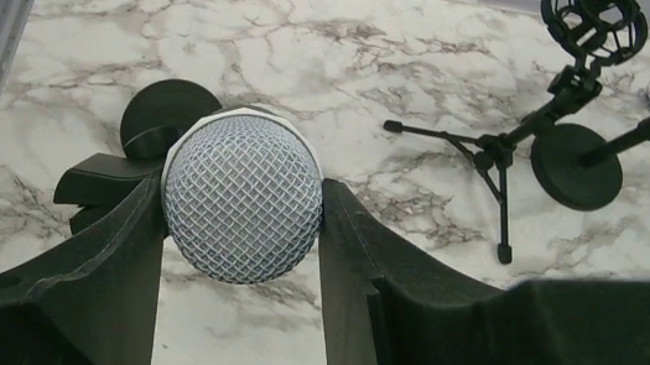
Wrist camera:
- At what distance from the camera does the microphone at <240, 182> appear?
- About 13.1 centimetres.
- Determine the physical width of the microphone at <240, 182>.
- Somewhere near 4.4 centimetres.
